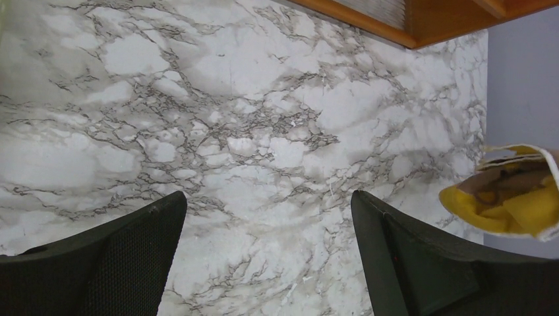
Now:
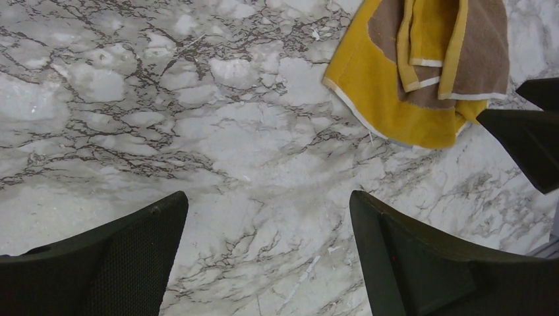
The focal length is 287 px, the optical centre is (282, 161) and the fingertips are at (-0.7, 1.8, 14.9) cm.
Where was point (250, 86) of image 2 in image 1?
[251, 155]
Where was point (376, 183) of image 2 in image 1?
[337, 227]
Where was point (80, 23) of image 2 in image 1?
[156, 115]
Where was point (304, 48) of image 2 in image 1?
[285, 131]
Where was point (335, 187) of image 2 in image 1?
[307, 228]
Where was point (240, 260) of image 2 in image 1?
[238, 282]
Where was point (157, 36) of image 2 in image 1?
[198, 123]
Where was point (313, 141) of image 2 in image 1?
[291, 193]
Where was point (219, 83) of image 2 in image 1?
[232, 152]
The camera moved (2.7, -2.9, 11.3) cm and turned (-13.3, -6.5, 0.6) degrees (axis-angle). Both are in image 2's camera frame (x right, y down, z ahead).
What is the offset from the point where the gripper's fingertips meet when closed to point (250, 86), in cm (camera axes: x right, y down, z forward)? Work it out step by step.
Match in image 1: (251, 155)
Lens distortion: small
Corrected for the turn = (251, 155) rotated by (13.3, 6.5, -0.6) degrees = (283, 87)
Parallax in x = 283 - 250 = 33 px
Pixels from centre = 283 - 282 = 1 px
Depth = (focal length · move right - pixels from centre · move ahead) / parallax = (287 · 2.7 - 1 · 11.3) / 33 = (774.9 - 11.3) / 33 = 763.6 / 33 = 23.1 cm
Right of the camera = (x - centre x) · depth / focal length = (250 - 282) · 23.1 / 287 = -2.6 cm
Down from the camera = (y - centre y) · depth / focal length = (86 - 161) · 23.1 / 287 = -6.0 cm
Offset = (right, down, depth) - fingertips = (-2.6, -6.0, 23.1) - (-0.7, 1.8, 14.9) = (-1.9, -7.8, 8.2) cm
Between the fingers? no
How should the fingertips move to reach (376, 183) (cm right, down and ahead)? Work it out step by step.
Match in image 1: (337, 227)
Lens distortion: small
Corrected for the turn = (337, 227) rotated by (13.3, 6.5, -0.6) degrees = (370, 159)
Parallax in y = 159 - 183 = -24 px
Pixels from centre = 159 - 161 = -2 px
Depth = (focal length · move down - pixels from centre · move ahead) / parallax = (287 · (-2.9) - (-2) · 11.3) / (-24) = (-832.3 - (-22.6)) / (-24) = -809.7 / (-24) = 33.7 cm
Right of the camera ≈ 11.2 cm
Down from the camera ≈ 2.6 cm
Offset = (right, down, depth) - fingertips = (11.2, 2.6, 33.7) - (-0.7, 1.8, 14.9) = (11.9, 0.8, 18.8) cm
Between the fingers? no
